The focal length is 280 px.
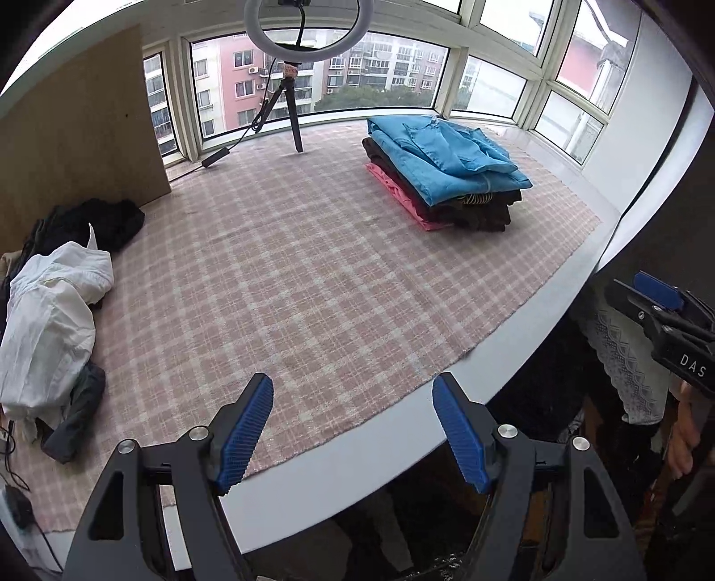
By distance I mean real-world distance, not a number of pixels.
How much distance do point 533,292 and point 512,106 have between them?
133.1cm

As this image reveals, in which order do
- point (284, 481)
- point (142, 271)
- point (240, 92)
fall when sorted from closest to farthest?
1. point (284, 481)
2. point (142, 271)
3. point (240, 92)

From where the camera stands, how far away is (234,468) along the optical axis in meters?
0.070

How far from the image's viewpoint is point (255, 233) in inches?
16.51

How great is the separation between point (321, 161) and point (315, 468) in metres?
0.581

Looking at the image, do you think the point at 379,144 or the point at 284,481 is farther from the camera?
the point at 379,144

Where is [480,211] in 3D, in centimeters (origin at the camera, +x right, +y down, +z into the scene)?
(24.1, -17.2, 46.2)

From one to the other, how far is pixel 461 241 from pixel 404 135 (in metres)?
0.228

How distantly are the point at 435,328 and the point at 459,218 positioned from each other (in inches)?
8.89

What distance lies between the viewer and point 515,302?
1.328ft

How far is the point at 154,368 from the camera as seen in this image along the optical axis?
11.11 inches

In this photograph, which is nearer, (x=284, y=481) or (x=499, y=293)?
(x=284, y=481)

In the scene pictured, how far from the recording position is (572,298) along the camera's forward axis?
43.5cm

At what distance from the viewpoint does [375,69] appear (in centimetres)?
63.3

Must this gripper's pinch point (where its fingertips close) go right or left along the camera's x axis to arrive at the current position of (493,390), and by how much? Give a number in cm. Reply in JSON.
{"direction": "right", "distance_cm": 18.7}

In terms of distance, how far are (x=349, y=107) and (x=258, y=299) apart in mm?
729

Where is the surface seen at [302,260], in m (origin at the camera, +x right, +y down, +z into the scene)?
(-0.074, -0.060, 0.398)

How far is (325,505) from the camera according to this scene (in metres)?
0.233

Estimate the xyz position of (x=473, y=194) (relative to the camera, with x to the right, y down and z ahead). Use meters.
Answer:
(0.215, -0.193, 0.433)

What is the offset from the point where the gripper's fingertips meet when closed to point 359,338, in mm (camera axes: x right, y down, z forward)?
(8, 10, 212)

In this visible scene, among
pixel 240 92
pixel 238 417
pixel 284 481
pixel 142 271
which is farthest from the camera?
pixel 240 92

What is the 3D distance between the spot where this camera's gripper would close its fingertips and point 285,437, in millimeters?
192

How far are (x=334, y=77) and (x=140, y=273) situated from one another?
724 mm

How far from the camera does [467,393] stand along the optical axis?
1.037 feet

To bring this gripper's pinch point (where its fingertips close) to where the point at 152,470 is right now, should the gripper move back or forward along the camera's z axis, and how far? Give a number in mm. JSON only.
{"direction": "back", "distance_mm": 72}

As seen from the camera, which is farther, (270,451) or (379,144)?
(379,144)

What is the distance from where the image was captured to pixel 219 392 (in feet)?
0.931
